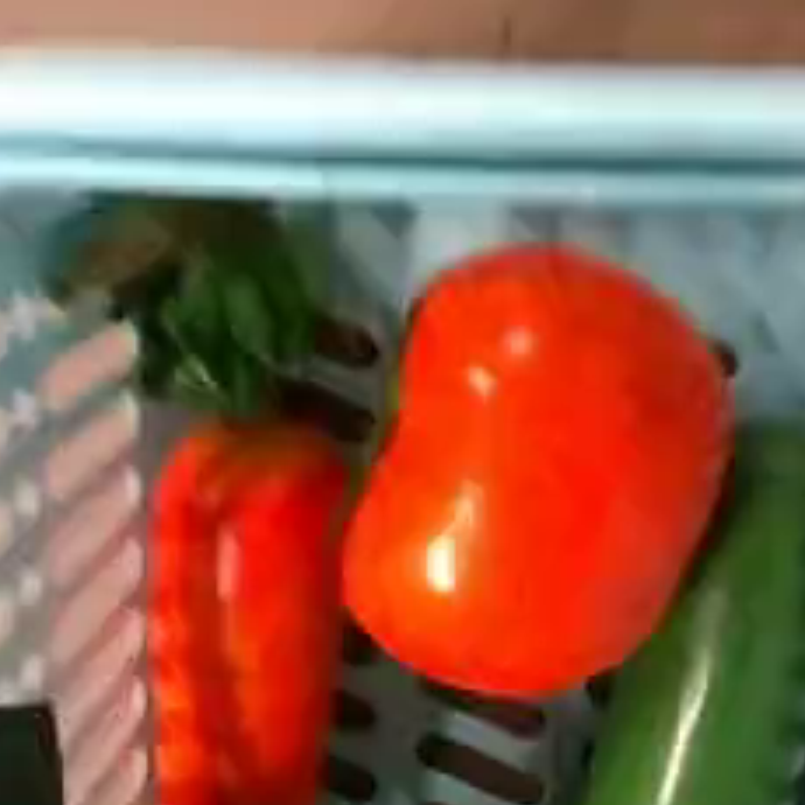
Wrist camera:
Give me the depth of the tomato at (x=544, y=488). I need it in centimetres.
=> Looks like 23.4 centimetres.
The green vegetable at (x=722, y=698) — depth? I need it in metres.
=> 0.282 metres or so.
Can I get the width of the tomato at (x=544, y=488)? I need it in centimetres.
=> I'd say 6.2 centimetres.
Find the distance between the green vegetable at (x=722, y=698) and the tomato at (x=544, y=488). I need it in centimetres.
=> That's roughly 8.0 centimetres.
